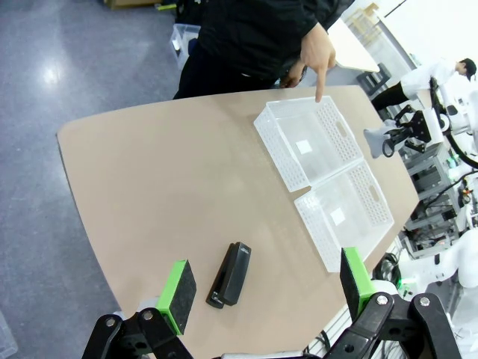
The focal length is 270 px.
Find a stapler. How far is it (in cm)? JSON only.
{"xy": [230, 274], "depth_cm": 42.2}
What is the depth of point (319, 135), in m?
0.773
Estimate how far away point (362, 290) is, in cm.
9.2
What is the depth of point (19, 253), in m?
0.917
